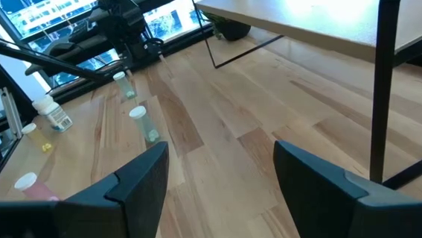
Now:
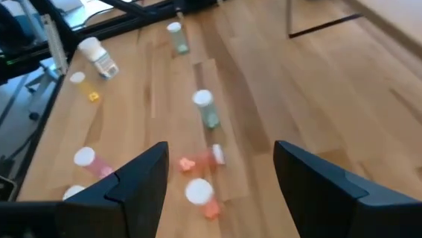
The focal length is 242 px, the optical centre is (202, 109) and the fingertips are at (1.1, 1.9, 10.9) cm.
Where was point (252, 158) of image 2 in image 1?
[186, 154]
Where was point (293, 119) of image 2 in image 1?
[220, 118]
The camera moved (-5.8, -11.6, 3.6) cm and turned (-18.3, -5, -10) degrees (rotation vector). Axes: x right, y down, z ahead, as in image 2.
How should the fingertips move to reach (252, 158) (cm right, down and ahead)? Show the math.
Same point in image 1: (186, 154)
Lens distortion: small
Without the rotation = (186, 154) rotated by (18.3, 5, 10) degrees = (207, 75)
Disparity in y = 75 - 158 = -83 px
Pixels from centre = 75 - 109 = -34 px
Depth = (focal length * move down - pixels from centre * move ahead) / disparity = (242 * (-11.6) - (-34) * 3.6) / (-83) = (-2807.2 - (-122.4)) / (-83) = -2684.8 / (-83) = 32.3 cm
Right of the camera = (x - centre x) * depth / focal length = (252 - 202) * 32.3 / 242 = 6.7 cm
Down from the camera = (y - centre y) * depth / focal length = (158 - 109) * 32.3 / 242 = 6.5 cm
Offset = (right, down, depth) - fingertips = (6.7, 6.5, 32.3) - (1.1, 1.9, 10.9) = (5.6, 4.6, 21.4) cm
Would the fingertips close on that exact spot? no
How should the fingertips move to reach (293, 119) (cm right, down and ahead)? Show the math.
Same point in image 1: (220, 118)
Lens distortion: small
Without the rotation = (220, 118) rotated by (18.3, 5, 10) degrees = (248, 44)
Disparity in y = 44 - 119 = -75 px
Pixels from centre = 44 - 109 = -65 px
Depth = (focal length * move down - pixels from centre * move ahead) / disparity = (242 * (-11.6) - (-65) * 3.6) / (-75) = (-2807.2 - (-234)) / (-75) = -2573.2 / (-75) = 34.3 cm
Right of the camera = (x - centre x) * depth / focal length = (293 - 202) * 34.3 / 242 = 12.9 cm
Down from the camera = (y - centre y) * depth / focal length = (119 - 109) * 34.3 / 242 = 1.4 cm
Offset = (right, down, depth) - fingertips = (12.9, 1.4, 34.3) - (1.1, 1.9, 10.9) = (11.8, -0.5, 23.4) cm
Would the fingertips close on that exact spot? no
